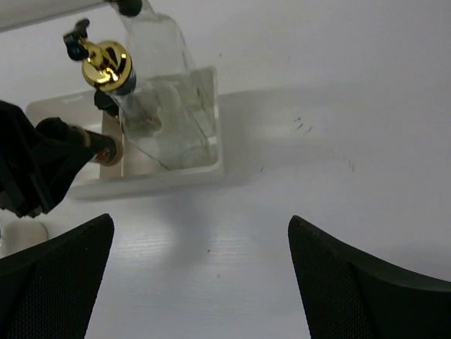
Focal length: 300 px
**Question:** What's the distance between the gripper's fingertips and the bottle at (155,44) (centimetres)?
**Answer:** 19.5

